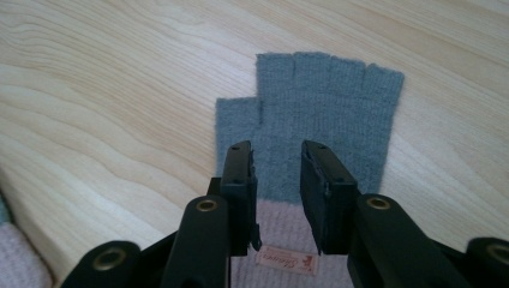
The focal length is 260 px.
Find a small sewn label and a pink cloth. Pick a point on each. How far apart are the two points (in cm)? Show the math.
Small sewn label: at (292, 261), depth ≈ 15.1 cm
Pink cloth: at (23, 271), depth ≈ 14.9 cm
Difference across the image ≈ 15.4 cm
Depth difference = 15.1 − 14.9 = 0.2 cm
Total distance = √(difference across the image² + depth difference²) = √(15.4² + 0.2²) = 15.4 cm
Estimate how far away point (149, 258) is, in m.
0.06
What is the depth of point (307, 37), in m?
0.18
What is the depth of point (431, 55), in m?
0.17
